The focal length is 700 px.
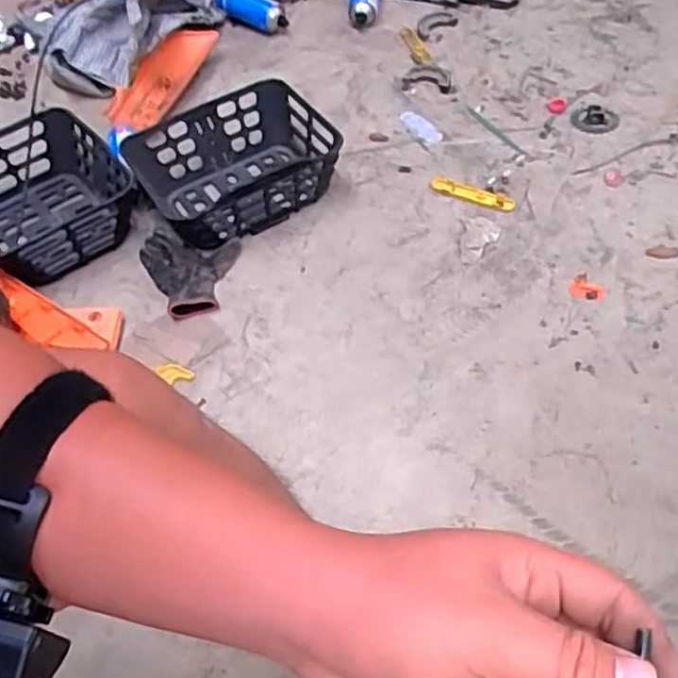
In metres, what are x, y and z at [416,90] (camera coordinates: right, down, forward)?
(0.151, -0.476, 1.361)

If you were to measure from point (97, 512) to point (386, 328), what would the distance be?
0.781 metres

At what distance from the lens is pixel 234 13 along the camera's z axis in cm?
150.7

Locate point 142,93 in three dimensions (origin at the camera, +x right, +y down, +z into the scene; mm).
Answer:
(-379, -478, 1438)

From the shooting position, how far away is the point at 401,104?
52.99 inches

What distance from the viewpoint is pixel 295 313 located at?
106.9 centimetres

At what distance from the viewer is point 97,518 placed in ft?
0.895

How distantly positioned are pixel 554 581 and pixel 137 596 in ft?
0.519

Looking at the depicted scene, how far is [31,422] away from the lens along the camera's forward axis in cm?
29.0

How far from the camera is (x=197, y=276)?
1108mm

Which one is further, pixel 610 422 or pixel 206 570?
pixel 610 422

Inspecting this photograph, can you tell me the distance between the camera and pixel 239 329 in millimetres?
1073

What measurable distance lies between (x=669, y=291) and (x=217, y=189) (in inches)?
30.49

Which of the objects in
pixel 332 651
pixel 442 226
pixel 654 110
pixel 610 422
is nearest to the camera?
pixel 332 651

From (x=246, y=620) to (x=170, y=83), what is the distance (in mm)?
1380

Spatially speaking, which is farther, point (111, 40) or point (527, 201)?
point (111, 40)

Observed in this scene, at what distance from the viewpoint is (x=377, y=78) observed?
1387mm

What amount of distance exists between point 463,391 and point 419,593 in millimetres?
741

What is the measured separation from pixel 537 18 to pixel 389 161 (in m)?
0.516

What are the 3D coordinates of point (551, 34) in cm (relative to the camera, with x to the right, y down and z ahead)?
(43.7, -62.4, 143.8)

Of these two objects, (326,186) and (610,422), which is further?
(326,186)

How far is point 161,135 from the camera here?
122.5 cm

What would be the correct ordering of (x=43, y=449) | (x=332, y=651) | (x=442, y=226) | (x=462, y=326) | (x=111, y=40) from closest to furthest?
(x=332, y=651)
(x=43, y=449)
(x=462, y=326)
(x=442, y=226)
(x=111, y=40)
